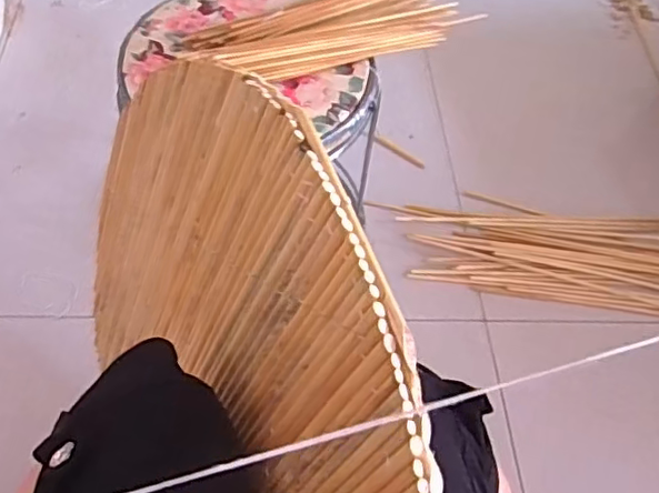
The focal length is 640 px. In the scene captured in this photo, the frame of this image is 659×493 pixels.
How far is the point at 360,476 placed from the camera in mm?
357

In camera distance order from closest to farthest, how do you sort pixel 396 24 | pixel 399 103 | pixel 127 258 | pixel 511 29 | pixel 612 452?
pixel 127 258, pixel 396 24, pixel 612 452, pixel 399 103, pixel 511 29

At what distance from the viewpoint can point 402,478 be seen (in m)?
0.330

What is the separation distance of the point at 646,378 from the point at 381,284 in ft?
2.300

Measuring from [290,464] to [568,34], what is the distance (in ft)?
3.793

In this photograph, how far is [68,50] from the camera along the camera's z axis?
1.126 meters

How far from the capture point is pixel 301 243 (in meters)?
0.386

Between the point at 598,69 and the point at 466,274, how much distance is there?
579 mm

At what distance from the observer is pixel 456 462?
0.422m

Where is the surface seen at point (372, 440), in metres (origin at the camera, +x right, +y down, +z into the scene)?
(0.022, 0.101, 0.348)

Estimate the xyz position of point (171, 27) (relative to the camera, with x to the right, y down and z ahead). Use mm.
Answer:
(-183, -255, 720)

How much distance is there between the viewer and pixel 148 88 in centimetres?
56.2

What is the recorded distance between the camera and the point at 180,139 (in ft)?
1.689

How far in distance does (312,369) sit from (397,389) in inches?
2.95

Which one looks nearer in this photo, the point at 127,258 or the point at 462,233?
the point at 127,258

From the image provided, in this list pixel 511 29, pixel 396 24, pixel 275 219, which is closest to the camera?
pixel 275 219

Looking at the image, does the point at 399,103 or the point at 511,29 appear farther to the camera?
the point at 511,29

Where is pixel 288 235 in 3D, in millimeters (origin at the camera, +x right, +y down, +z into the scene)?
(-26, -7, 398)

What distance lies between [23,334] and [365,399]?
669 millimetres

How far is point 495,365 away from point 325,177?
0.622 m

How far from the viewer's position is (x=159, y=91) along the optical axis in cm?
54.3

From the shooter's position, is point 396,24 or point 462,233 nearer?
point 396,24

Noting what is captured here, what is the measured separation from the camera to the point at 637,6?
1.367 metres
